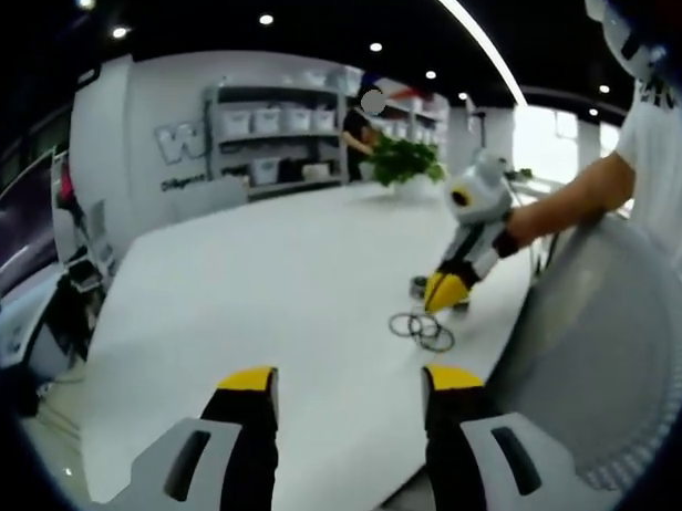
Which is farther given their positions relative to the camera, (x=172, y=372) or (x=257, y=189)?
(x=257, y=189)

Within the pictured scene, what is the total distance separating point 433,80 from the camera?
11.791 ft

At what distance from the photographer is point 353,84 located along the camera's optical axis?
239.8 cm

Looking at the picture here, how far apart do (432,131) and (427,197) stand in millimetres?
3653

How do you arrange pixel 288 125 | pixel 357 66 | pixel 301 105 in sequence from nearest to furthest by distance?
pixel 288 125 → pixel 301 105 → pixel 357 66

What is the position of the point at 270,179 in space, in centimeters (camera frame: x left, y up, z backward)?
(76.6, 82.7, -239.5)

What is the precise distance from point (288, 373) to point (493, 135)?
556.7 centimetres

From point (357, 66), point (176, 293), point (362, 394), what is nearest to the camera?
point (362, 394)

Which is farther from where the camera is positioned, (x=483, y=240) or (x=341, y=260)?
(x=341, y=260)

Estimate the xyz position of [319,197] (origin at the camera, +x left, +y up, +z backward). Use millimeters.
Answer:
(109, 293, -1159)

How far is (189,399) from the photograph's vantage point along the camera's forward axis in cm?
17.6

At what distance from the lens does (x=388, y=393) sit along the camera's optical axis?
7.74 inches

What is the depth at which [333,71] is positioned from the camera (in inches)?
88.56

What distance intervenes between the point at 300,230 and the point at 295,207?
13.27 inches

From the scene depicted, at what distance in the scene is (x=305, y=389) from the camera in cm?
20.4

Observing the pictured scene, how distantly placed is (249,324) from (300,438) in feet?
0.59

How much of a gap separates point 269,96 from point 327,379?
2798 mm

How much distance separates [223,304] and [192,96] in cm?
272.5

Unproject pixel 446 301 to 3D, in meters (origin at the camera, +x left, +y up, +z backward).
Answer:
(-0.112, -0.048, -0.229)

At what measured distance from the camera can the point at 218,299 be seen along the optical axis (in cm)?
35.5

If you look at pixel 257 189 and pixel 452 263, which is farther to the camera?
pixel 257 189

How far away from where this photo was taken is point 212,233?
27.58 inches

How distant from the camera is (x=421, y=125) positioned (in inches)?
142.13
